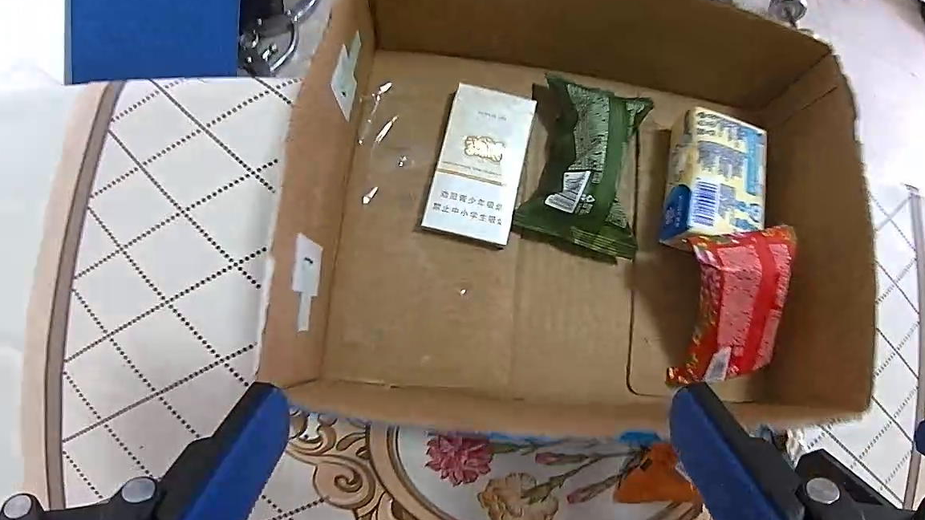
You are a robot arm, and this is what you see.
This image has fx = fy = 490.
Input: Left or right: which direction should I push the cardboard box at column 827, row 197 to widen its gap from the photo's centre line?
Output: right
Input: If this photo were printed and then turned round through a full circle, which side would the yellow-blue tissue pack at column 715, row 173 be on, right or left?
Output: right
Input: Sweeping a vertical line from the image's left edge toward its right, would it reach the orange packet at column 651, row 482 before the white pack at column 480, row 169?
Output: no
